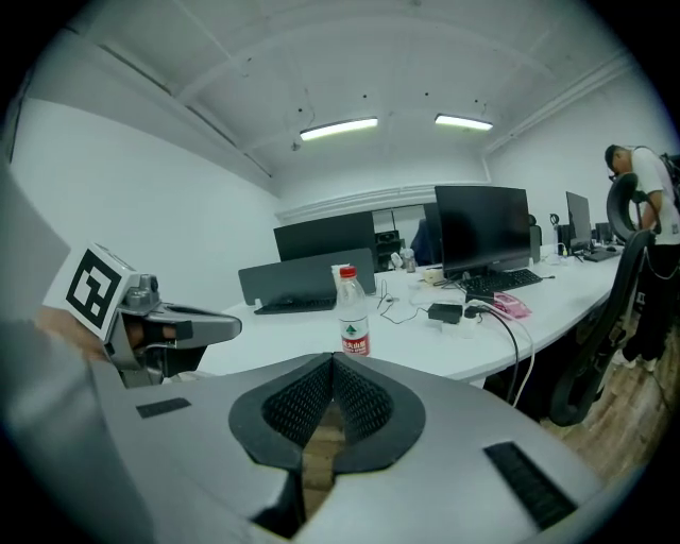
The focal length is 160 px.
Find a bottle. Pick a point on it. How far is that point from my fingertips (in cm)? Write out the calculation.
Where the fingertips would meet: pixel (328, 348), depth ≈ 10.7 cm
Bottle: pixel (351, 306), depth ≈ 30.3 cm
Forward = object depth - fingertip depth = 30.3 - 10.7 = 19.6 cm
Right of the fingertips ≈ 3.1 cm
Down from the fingertips ≈ 1.2 cm
Total distance = √(forward² + right² + down²) = √(19.6² + 3.1² + 1.2²) = 19.9 cm
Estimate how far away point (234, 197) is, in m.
2.067
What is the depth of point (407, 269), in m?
1.214
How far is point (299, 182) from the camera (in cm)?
321.4
